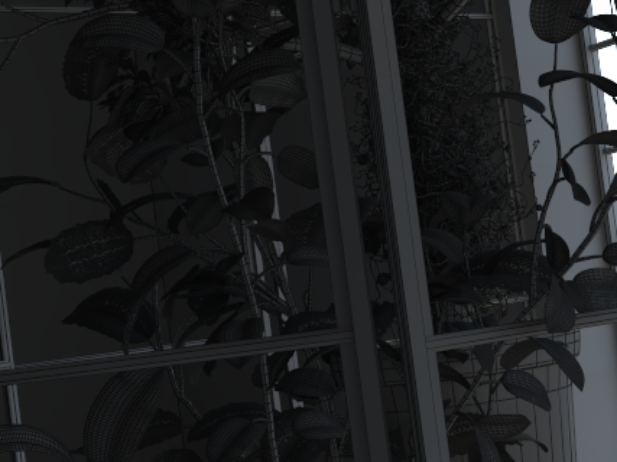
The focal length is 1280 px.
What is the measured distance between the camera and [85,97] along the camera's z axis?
2823 mm

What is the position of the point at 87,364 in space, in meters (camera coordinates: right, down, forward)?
(-0.31, 0.19, 1.79)

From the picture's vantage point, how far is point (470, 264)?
252 centimetres

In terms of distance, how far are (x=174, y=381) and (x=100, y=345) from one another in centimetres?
480

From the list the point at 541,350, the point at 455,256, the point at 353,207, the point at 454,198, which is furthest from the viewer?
the point at 541,350

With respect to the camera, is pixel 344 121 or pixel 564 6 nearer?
pixel 344 121

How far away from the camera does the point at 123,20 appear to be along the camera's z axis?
6.10ft

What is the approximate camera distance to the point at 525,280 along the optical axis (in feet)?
7.88

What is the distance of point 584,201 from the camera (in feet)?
6.00

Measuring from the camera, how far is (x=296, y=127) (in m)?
6.44

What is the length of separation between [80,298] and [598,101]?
12.1 ft

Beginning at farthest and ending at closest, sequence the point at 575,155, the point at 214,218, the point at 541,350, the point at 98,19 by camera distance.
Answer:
the point at 575,155 → the point at 541,350 → the point at 214,218 → the point at 98,19

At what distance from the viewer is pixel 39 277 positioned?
756 cm

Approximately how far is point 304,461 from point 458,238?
63 centimetres

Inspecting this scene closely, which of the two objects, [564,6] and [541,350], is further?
[541,350]

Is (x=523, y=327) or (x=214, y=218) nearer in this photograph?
(x=523, y=327)

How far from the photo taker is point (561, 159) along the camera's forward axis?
78.0 inches

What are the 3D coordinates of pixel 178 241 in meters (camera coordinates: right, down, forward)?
(-0.28, 0.02, 2.79)

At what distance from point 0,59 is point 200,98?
6021 mm

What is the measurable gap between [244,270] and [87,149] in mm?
638

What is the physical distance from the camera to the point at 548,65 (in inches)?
199

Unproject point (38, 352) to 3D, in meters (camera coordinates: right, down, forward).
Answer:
(-1.57, 0.71, 7.50)

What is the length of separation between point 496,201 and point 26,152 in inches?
204
